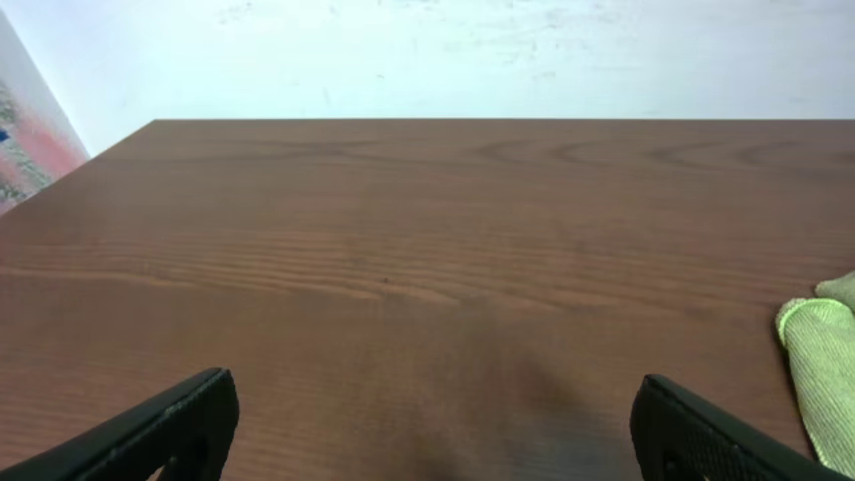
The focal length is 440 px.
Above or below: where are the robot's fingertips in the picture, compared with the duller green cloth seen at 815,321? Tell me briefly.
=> The robot's fingertips appear below the duller green cloth seen at 815,321 in the picture.
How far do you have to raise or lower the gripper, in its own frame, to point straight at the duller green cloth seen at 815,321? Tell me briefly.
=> Move the gripper 9.3 cm down.
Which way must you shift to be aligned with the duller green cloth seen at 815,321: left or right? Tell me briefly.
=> Right!
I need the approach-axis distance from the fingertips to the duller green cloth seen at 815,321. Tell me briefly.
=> The duller green cloth seen at 815,321: 15.2 cm.
